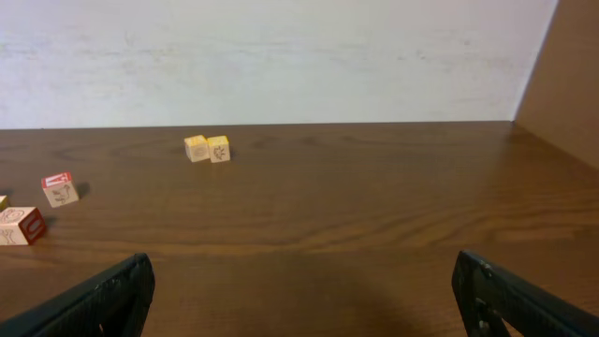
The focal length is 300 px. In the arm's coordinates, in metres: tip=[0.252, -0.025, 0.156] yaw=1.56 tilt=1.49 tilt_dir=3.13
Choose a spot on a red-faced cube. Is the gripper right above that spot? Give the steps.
Red-faced cube: at (21, 220)
Where the gripper would land: below the image
Error right in the image ≈ -0.285 m
Error up in the image ≈ 0.176 m
Image right, in the arm's axes = (cos(yaw), sin(yaw)) = (cos(1.56), sin(1.56)) = (0.011, 1.000)
Image up, in the arm's axes = (-sin(yaw), cos(yaw)) = (-1.000, 0.011)
Move = error right × image right + error up × image up = -0.285 × (0.011, 1.000) + 0.176 × (-1.000, 0.011) = (-0.179, -0.283) m
New position = tip + move = (0.252, -0.025) + (-0.179, -0.283) = (0.073, -0.308) m
Distance to move = √((-0.179)² + (-0.283)²) = 0.335 m
Lined up (within 0.02 m)? 0.335 ≥ 0.02, so no
